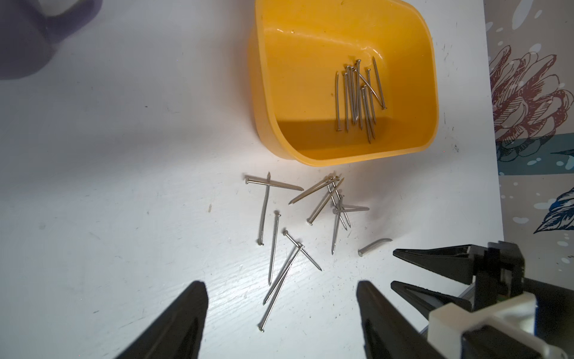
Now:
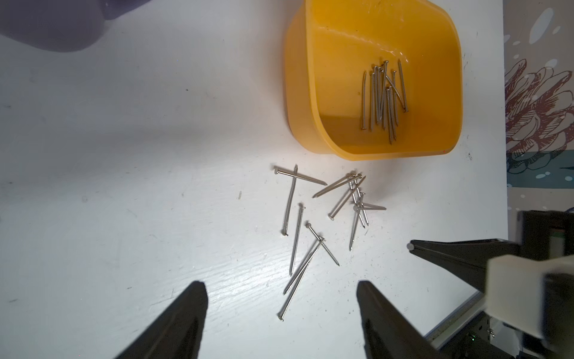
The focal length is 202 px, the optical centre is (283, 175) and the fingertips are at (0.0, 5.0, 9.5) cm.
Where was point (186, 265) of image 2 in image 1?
[156, 283]
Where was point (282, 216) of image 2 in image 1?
[257, 225]
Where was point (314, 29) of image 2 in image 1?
[276, 34]
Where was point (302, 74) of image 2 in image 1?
[259, 82]
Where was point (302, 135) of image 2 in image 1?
[269, 143]
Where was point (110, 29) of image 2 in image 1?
[58, 51]
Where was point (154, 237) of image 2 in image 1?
[119, 258]
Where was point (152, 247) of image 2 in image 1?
[118, 268]
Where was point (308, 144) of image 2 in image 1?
[277, 151]
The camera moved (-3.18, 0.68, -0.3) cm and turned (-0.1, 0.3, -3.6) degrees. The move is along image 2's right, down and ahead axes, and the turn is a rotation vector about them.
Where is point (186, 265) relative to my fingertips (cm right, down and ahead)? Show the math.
Match in image 1: (156, 283)
Lens distortion: small
Without the rotation = (156, 283) rotated by (0.1, -0.3, 3.6) degrees = (148, 275)
Shift in x = 148 - 186 = -38 px
Pixels from centre = 148 - 283 = -135 px
Depth = (focal length · move right - pixels from centre · move ahead) / shift = (202 · (-3.18) - (-135) · (-0.3)) / (-38) = (-642.36 - 40.5) / (-38) = -682.86 / (-38) = 18.0 cm
Right of the camera ≈ -8.6 cm
Down from the camera ≈ 7.5 cm
Offset = (right, down, depth) - fingertips = (-8.6, 7.5, 18.0) - (0.0, 5.0, 9.5) = (-8.6, 2.5, 8.5) cm
Between the fingers? no
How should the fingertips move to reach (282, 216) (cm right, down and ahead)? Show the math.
Match in image 1: (257, 225)
Lens distortion: small
Without the rotation = (257, 225) rotated by (0.1, -0.3, 3.6) degrees = (253, 223)
Shift in x = 253 - 282 = -29 px
Pixels from centre = 253 - 283 = -30 px
Depth = (focal length · move right - pixels from centre · move ahead) / shift = (202 · (-3.18) - (-30) · (-0.3)) / (-29) = (-642.36 - 9) / (-29) = -651.36 / (-29) = 22.5 cm
Right of the camera ≈ -0.1 cm
Down from the camera ≈ 4.2 cm
Offset = (right, down, depth) - fingertips = (-0.1, 4.2, 22.5) - (0.0, 5.0, 9.5) = (-0.1, -0.8, 13.0) cm
Between the fingers? no
